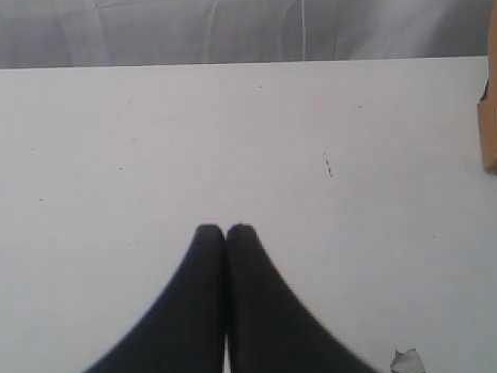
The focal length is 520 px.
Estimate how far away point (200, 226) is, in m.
0.451
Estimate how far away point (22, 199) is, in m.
0.498
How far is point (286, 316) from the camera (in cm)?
7.9
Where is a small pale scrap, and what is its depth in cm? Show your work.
Pixel: (406, 362)
Edge pixels: (390, 364), (423, 364)
Span in pixels = 423 − 390 = 33 px
Actual span ≈ 2.0 cm
Depth = focal length × actual span / span in pixels = 520 × 2.0 / 33 = 31.5 cm
